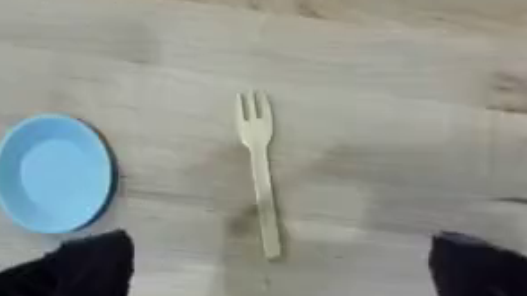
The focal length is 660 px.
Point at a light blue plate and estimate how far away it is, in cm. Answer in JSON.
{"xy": [52, 165], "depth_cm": 43.7}
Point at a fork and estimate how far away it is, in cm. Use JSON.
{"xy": [257, 119], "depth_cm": 43.8}
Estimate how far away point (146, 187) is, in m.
0.443
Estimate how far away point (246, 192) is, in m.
0.443
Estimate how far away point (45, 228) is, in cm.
43.1
